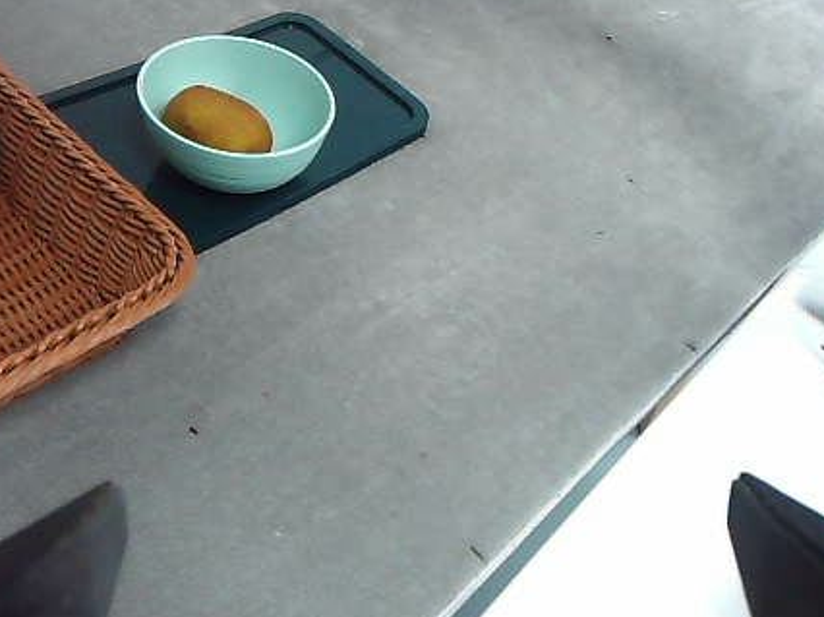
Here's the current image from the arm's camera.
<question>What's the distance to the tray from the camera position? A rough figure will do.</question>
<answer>65 centimetres</answer>
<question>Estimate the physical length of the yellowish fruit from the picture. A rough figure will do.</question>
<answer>7 centimetres</answer>
